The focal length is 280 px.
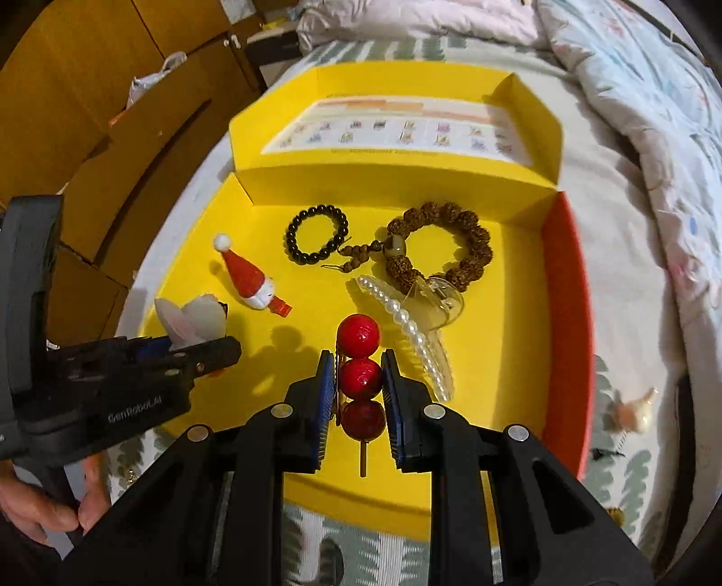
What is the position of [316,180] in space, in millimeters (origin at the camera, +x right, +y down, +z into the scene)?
(-40, -108, 261)

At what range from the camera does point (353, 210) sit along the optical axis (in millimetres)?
275

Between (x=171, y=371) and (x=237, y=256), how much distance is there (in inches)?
4.88

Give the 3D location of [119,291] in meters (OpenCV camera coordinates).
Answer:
(-0.940, 0.006, 0.818)

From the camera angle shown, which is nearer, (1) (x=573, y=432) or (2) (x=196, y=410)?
(1) (x=573, y=432)

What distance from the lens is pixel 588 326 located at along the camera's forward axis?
0.127 m

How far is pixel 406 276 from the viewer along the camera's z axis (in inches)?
8.03

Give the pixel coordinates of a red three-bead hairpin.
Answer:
[360, 379]

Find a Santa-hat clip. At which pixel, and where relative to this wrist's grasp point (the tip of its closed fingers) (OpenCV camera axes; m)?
(251, 280), offset (-0.087, -0.044, 0.089)

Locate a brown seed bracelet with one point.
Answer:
(445,246)

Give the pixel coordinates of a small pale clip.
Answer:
[632, 408]

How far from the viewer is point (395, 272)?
21.1cm

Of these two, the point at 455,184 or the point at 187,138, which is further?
the point at 187,138

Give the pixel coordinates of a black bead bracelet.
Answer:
(318, 239)

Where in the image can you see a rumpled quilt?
(632, 113)

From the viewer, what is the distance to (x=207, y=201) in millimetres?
328

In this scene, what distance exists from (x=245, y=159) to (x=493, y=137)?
0.273 meters

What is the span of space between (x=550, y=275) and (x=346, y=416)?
201mm

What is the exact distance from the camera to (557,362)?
0.158m

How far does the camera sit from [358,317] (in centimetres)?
11.9

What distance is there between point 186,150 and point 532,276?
118.2cm

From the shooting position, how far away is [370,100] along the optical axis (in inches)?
13.20
